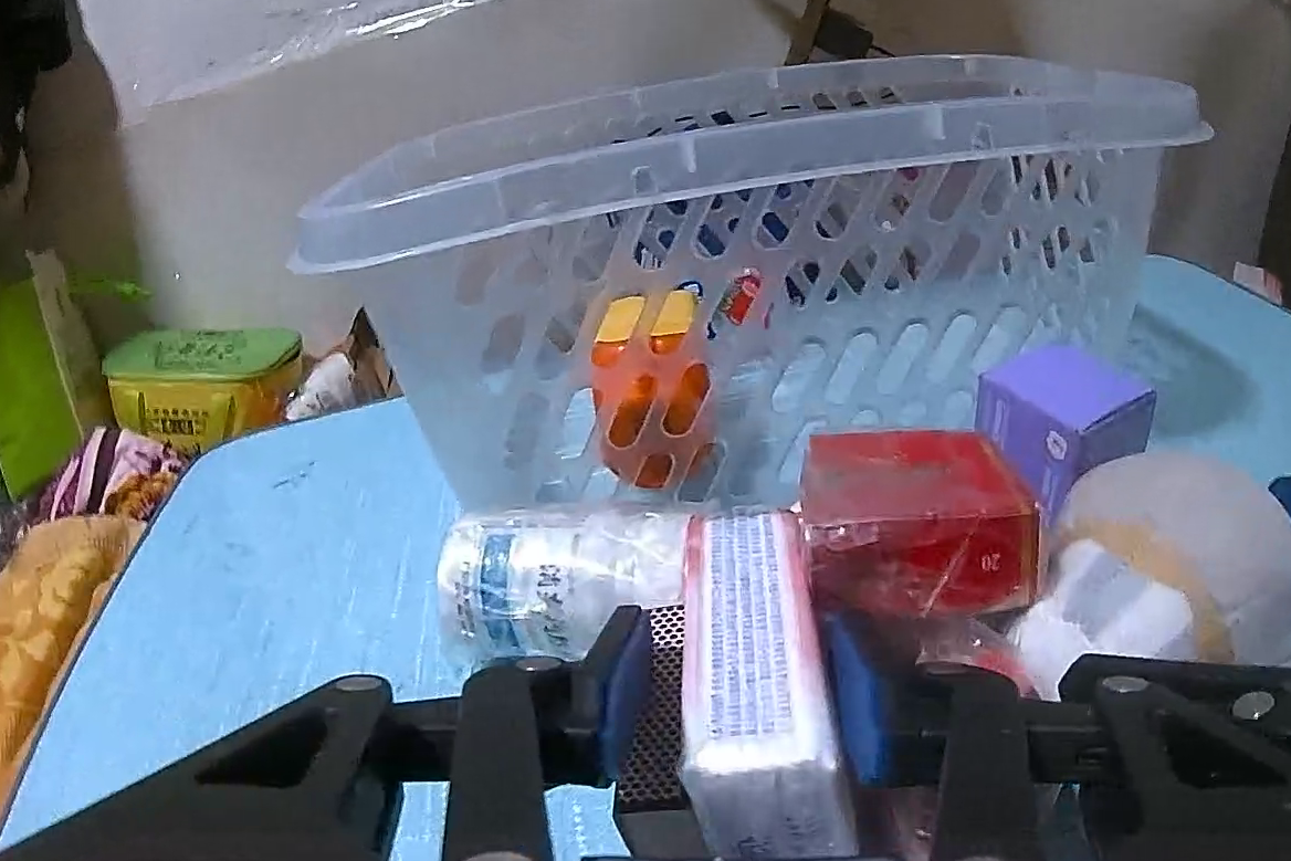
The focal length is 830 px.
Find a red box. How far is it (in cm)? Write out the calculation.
Location: (919, 524)
Opposite edges: (803, 526), (1038, 521)
Size in pixels = sqrt((1038 - 803)^2 + (526 - 521)^2) = 235 px
Physical size ≈ 4.7 cm
Depth = focal length * physical size / size in pixels = 830 * 4.7 / 235 = 16.6 cm
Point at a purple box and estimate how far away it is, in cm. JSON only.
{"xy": [1055, 409], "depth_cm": 20.4}
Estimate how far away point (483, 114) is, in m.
0.922
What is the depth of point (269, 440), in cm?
37.6
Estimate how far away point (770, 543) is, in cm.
16.0
